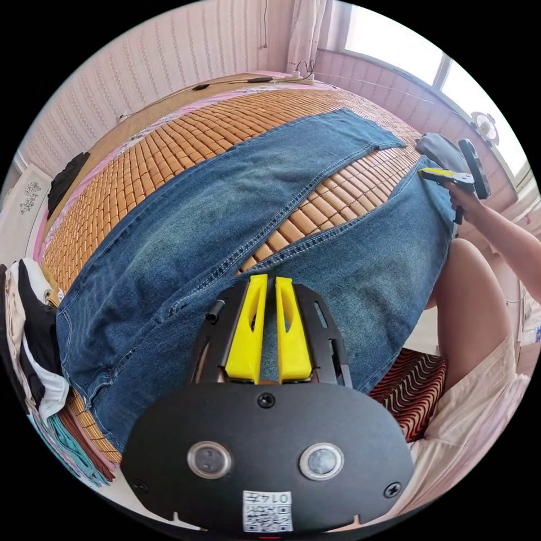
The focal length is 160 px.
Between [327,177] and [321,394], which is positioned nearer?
[321,394]

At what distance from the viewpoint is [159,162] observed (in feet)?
1.012

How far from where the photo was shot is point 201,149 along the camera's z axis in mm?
318

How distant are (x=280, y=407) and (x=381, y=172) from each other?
0.488m

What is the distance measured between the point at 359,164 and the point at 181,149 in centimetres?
47.9

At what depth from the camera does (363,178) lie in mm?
285

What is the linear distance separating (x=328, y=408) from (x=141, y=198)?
1.526 ft

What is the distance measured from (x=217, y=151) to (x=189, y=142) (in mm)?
134

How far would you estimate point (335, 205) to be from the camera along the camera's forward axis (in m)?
0.262

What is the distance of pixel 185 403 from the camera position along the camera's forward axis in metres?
0.043

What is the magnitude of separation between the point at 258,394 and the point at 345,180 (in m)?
0.377

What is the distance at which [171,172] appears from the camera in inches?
11.53

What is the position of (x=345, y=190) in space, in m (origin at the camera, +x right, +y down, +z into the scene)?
(0.147, -0.172, 0.273)

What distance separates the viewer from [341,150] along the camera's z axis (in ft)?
0.990

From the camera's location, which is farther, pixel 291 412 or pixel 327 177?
pixel 327 177

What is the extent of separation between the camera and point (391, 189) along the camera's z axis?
11.13 inches

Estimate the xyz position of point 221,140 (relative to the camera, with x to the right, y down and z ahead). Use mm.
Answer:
(-138, -376, 329)

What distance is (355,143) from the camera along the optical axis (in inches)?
12.57

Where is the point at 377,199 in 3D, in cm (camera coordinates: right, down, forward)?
(22.3, -16.4, 27.0)

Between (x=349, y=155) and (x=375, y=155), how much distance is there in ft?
0.410
